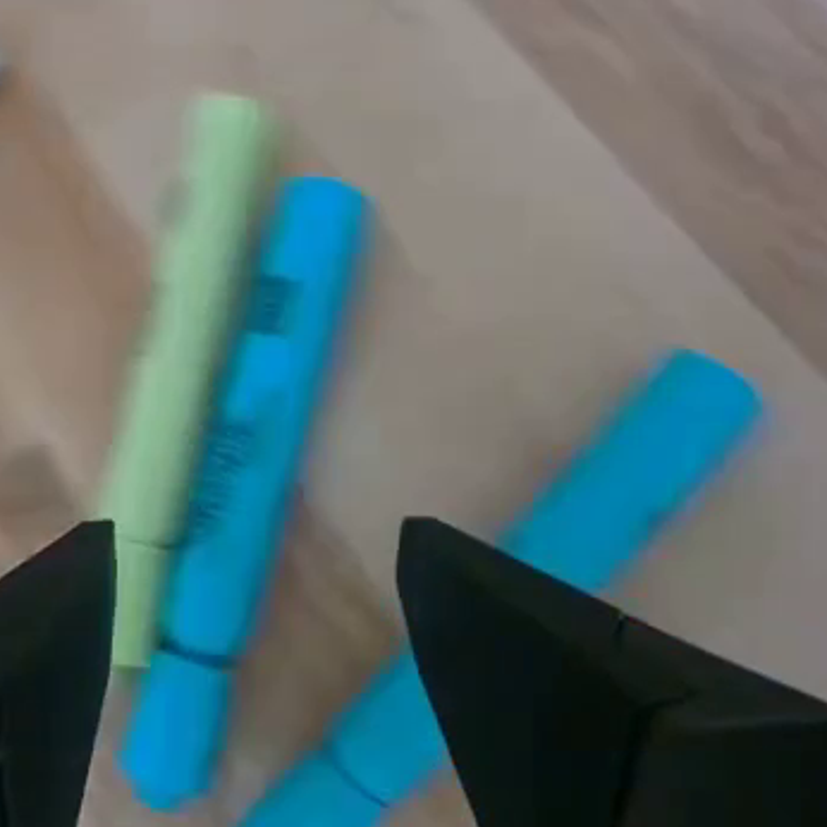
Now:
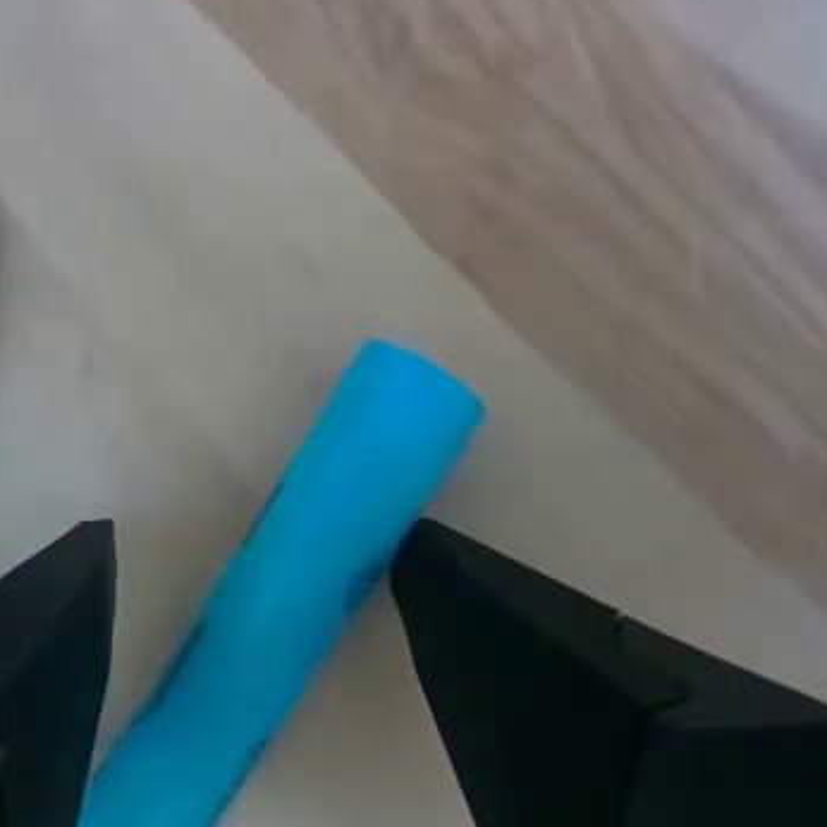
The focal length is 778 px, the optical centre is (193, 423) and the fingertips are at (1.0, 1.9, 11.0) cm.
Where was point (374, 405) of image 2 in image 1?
[674, 399]
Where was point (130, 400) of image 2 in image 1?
[466, 371]
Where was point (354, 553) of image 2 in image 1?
[641, 508]
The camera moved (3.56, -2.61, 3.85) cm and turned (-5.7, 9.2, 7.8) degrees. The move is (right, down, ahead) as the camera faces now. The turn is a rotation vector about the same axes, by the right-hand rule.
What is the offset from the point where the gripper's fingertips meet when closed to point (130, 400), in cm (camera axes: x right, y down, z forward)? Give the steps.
In image 1: (466, 371)
Lens distortion: small
Corrected for the turn = (466, 371) rotated by (5.7, -9.2, -7.8) degrees = (321, 269)
Shift in x = 321 − 130 = 191 px
Pixels from centre = 321 − 193 = 128 px
Depth = (focal length × move right − pixels from centre × move ahead) ÷ shift = (778 × 3.56 − 128 × 3.85) ÷ 191 = (2769.68 − 492.8) ÷ 191 = 2276.88 ÷ 191 = 11.9 cm
Right of the camera = (x − centre x) × depth ÷ focal length = (130 − 193) × 11.9 ÷ 778 = -1.0 cm
Down from the camera = (y − centre y) × depth ÷ focal length = (400 − 423) × 11.9 ÷ 778 = -0.4 cm
Offset = (right, down, depth) − fingertips = (-1.0, -0.4, 11.9) − (1.0, 1.9, 11.0) = (-2.0, -2.3, 0.9) cm
Would closing now pinch that exact spot? no
